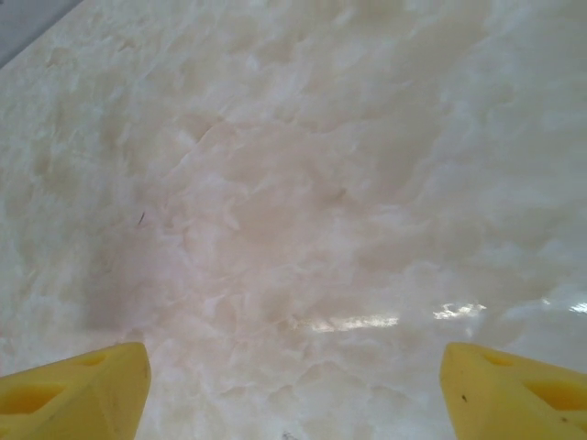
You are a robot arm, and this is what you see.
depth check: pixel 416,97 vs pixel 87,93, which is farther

pixel 87,93

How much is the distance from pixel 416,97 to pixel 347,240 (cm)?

around 9.8 cm

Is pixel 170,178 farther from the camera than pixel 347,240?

yep

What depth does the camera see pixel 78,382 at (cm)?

around 7.0 cm

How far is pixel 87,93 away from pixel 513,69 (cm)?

around 41.4 cm

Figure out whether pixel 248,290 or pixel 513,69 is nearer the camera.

pixel 513,69

